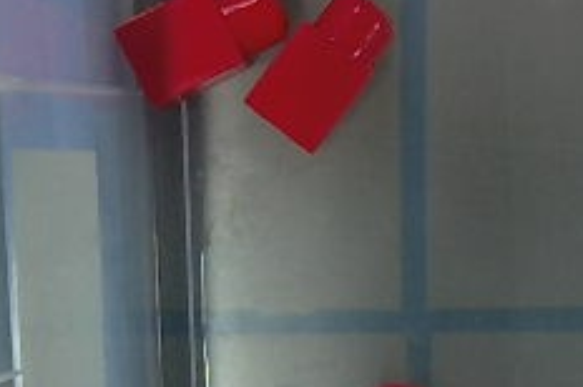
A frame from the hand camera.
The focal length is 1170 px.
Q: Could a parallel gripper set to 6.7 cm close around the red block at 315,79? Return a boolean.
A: True
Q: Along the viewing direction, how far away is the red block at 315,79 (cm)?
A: 41.1 cm.
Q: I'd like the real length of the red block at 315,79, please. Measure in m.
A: 0.056 m.
